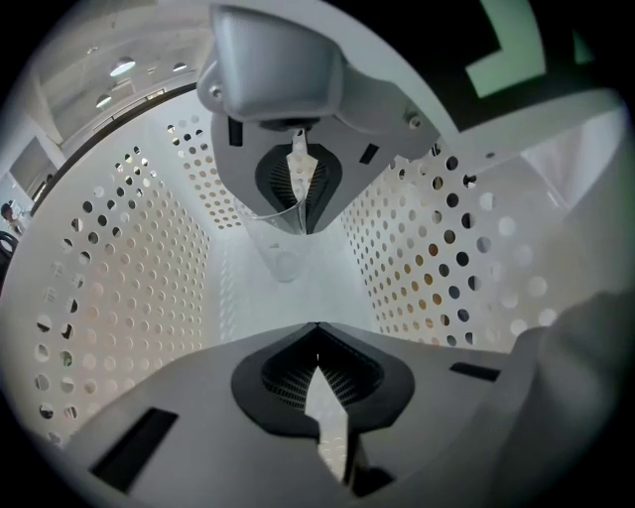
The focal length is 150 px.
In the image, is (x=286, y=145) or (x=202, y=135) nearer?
(x=286, y=145)

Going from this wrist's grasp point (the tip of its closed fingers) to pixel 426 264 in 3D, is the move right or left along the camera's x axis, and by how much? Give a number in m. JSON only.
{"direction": "right", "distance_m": 0.086}

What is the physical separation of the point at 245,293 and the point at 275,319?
0.066m

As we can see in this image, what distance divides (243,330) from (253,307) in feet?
0.129

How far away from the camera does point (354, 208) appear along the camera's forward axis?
20.4 cm

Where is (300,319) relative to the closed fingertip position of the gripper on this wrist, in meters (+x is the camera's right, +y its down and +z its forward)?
(-0.030, 0.049, 0.099)

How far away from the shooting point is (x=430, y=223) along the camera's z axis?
10.0 centimetres

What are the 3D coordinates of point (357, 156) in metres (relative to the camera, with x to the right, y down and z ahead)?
(0.026, -0.057, 0.079)

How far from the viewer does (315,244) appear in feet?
0.831

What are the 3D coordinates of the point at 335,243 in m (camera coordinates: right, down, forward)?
(0.036, -0.012, 0.254)

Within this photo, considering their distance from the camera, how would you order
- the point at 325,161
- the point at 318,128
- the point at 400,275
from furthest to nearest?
the point at 400,275
the point at 325,161
the point at 318,128

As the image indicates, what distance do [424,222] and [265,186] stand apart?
4.98 inches

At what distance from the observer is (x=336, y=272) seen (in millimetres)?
242

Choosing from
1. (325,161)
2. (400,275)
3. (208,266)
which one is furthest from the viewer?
(208,266)

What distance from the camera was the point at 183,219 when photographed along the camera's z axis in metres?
0.172

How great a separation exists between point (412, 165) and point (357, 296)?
0.189 m

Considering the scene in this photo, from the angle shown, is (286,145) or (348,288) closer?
(286,145)

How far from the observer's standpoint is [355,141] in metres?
0.071

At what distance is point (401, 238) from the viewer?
134 millimetres

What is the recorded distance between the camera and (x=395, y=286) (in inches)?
5.96

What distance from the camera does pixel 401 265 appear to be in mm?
139

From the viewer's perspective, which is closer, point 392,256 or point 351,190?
point 351,190

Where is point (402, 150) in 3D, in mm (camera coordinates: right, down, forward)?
(53, -60, 73)

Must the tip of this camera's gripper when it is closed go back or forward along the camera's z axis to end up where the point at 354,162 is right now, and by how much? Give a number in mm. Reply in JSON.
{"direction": "back", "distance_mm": 27}

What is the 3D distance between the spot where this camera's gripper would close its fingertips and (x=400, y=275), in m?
0.092

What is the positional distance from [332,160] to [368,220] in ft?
0.374

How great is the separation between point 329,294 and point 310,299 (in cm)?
3.2
